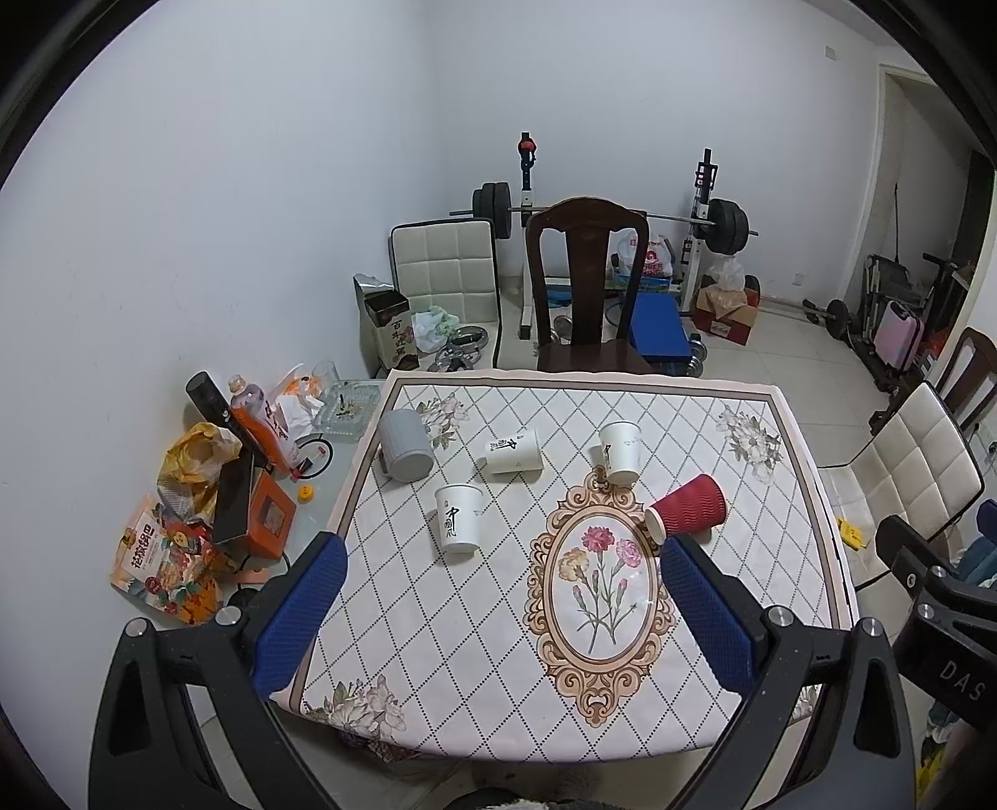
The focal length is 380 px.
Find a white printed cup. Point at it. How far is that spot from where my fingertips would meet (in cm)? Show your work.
Where the fingertips would meet: pixel (500, 521), depth ≈ 13.1 cm
White printed cup: pixel (513, 450), depth ≈ 59.9 cm
Ahead = object depth - fingertip depth = 59.9 - 13.1 = 46.8 cm
Right of the fingertips ≈ 1.9 cm
Down from the fingertips ≈ 1.0 cm
Straight-line distance = √(ahead² + right² + down²) = √(46.8² + 1.9² + 1.0²) = 46.8 cm
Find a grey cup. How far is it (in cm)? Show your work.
Position in the image: (405, 444)
Edges: (391, 410), (415, 481)
Size in the image = √((415 - 391)² + (481 - 410)²) = 75 px
Actual size ≈ 12.7 cm
Distance from the camera = focal length · actual size / size in the image = 380 · 12.7 / 75 = 64.3 cm
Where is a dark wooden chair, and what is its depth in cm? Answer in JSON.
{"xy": [586, 280], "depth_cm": 122.2}
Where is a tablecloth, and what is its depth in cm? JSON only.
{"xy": [781, 556], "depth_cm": 47.5}
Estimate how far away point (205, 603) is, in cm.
43.1
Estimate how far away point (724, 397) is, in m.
0.72
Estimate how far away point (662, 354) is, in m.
1.67
